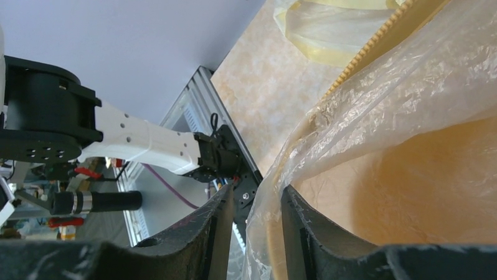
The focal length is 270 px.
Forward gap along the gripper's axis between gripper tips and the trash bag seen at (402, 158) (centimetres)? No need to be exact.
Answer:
Around 7 centimetres
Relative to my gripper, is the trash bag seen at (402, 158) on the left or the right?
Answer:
Right
